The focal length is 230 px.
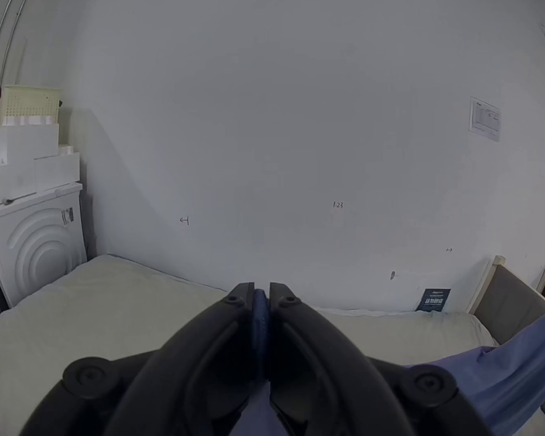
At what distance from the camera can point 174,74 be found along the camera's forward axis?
2.673 ft

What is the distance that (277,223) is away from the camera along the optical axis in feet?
3.133

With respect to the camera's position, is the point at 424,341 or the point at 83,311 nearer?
the point at 83,311

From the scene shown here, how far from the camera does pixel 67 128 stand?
0.955 metres

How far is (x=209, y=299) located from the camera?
0.906m

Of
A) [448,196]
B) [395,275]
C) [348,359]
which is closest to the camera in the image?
[348,359]

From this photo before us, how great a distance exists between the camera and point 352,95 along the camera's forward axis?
2.520 feet

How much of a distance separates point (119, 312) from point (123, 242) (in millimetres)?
529

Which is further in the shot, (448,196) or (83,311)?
(448,196)

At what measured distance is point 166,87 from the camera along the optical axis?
836 millimetres

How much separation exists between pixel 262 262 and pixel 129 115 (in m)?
0.928

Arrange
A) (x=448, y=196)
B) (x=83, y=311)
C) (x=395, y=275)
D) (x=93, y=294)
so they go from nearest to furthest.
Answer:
(x=83, y=311) < (x=93, y=294) < (x=448, y=196) < (x=395, y=275)

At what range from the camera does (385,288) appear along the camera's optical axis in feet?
3.255

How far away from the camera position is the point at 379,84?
2.427 ft

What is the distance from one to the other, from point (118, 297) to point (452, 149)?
1486mm

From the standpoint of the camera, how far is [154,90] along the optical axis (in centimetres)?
84.7

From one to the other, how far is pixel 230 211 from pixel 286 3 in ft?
3.033

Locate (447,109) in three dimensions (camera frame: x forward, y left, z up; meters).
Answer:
(0.720, -0.743, 0.426)

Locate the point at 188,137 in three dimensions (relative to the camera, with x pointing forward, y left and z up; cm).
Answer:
(89.5, 35.5, 33.2)

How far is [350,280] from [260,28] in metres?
1.142

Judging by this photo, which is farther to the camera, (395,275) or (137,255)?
(137,255)

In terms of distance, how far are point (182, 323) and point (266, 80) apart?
3.133 ft

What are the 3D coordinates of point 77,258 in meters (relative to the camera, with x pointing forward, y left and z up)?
(0.949, 1.029, -0.256)
